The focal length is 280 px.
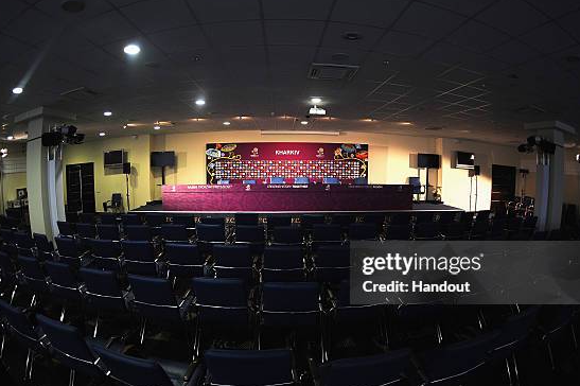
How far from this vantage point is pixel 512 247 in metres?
4.48

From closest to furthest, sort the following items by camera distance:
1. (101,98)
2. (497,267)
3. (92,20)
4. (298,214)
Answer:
(92,20)
(497,267)
(101,98)
(298,214)

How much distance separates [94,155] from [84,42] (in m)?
12.1

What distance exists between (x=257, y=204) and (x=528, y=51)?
723cm

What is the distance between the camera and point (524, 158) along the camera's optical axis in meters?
15.3

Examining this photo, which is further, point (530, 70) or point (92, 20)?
point (530, 70)

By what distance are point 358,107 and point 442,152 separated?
24.9 feet

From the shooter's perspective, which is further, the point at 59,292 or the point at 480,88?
the point at 480,88

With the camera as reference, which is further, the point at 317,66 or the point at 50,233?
the point at 50,233

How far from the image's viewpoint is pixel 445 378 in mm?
1772

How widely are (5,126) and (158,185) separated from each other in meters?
4.96

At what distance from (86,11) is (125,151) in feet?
35.8

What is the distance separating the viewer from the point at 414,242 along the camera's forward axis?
4.02m

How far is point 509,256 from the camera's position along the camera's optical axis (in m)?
4.29

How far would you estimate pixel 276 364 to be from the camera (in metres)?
1.55

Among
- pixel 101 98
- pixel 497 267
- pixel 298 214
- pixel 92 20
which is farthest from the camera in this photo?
pixel 298 214

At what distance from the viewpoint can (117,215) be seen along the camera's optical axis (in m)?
7.20

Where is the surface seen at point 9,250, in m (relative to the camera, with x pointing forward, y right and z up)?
(5.15, -5.12, -1.06)

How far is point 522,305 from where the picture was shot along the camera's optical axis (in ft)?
11.4

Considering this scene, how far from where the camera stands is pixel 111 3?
2807 millimetres

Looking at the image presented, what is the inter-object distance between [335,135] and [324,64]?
8.14 meters

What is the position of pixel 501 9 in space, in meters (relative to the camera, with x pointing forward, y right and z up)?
(2.81, 2.07, 1.80)

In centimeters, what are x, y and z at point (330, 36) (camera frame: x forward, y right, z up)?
(351, 49, 191)
